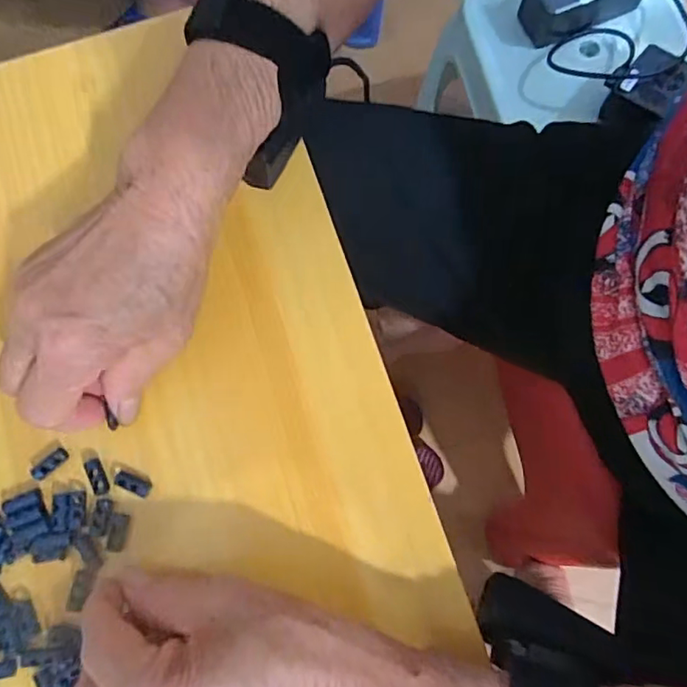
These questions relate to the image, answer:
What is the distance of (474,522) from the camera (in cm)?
76.3

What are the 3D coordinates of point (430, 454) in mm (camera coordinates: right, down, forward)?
(116, 148, 734)

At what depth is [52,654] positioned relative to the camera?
260mm

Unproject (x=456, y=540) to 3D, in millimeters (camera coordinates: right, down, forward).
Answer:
(156, 272, 759)

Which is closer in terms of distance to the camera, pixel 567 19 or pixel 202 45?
pixel 202 45

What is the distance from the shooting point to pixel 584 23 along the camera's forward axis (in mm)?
583

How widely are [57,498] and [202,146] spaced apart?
0.617 feet

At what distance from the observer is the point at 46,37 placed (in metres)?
0.947

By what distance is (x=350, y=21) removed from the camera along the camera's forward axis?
0.833ft

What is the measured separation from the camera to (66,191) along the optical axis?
31.7 centimetres

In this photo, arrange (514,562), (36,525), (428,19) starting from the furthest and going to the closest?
1. (428,19)
2. (514,562)
3. (36,525)

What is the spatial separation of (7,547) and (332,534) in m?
0.161

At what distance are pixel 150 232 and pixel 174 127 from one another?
4.7 centimetres

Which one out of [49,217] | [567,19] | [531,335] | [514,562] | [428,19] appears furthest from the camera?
[428,19]

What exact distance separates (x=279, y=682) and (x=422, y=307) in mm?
285

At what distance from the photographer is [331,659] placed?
213 mm

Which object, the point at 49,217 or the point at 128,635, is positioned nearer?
the point at 128,635

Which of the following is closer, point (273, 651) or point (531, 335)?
point (273, 651)

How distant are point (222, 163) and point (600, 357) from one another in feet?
0.778

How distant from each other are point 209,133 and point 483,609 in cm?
25.8

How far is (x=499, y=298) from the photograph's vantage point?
414 millimetres

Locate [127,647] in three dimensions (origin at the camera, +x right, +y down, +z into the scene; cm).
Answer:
(-8.4, 11.9, 21.5)

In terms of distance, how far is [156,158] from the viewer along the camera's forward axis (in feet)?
0.775
